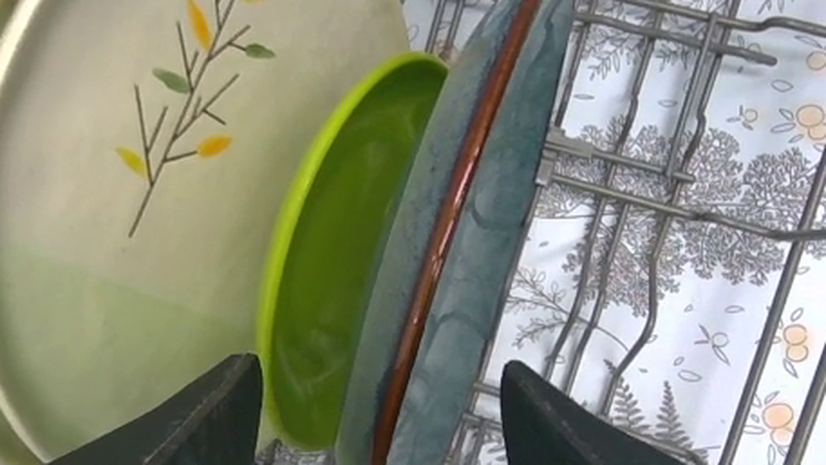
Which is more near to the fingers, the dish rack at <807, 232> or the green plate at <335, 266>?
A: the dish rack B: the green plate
B: the green plate

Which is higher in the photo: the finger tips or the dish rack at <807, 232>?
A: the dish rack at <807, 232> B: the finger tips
A: the dish rack at <807, 232>

